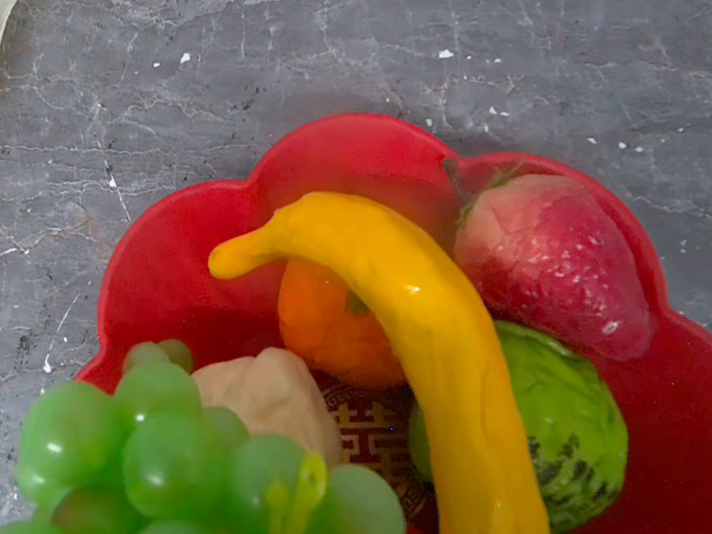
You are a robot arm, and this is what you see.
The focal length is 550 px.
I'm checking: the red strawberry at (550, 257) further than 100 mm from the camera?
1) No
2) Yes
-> 2
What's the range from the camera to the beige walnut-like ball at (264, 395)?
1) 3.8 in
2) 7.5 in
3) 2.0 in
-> 2
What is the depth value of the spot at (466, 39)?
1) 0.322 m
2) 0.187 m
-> 1
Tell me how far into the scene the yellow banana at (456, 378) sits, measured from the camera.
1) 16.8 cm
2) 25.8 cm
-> 1
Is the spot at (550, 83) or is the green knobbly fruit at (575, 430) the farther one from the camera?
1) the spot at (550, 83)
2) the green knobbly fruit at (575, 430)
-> 1
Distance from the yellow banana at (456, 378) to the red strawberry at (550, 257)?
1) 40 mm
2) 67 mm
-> 2
